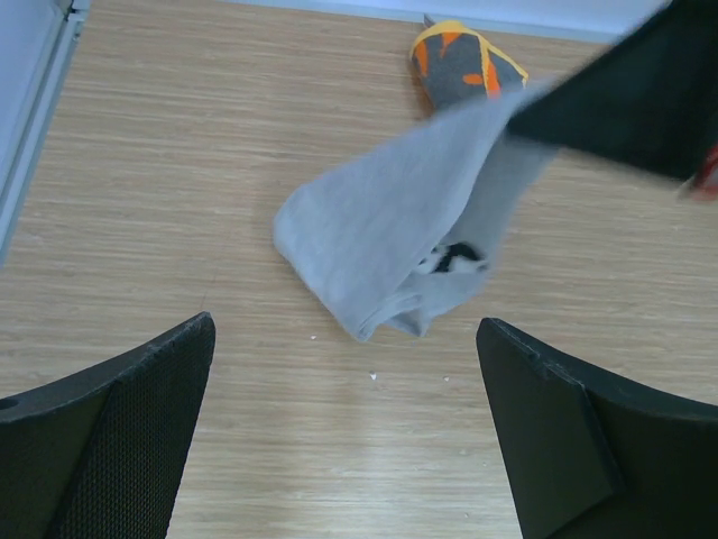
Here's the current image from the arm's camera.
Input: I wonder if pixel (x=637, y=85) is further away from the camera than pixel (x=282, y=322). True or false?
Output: False
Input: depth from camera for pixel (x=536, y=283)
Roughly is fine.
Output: Pixel (x=536, y=283) sits about 0.43 m away.
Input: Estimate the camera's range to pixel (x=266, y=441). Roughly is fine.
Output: About 0.36 m from the camera.
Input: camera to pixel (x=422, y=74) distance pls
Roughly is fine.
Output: That's 0.48 m.
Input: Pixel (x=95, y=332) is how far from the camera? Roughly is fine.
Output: Depth: 0.38 m.
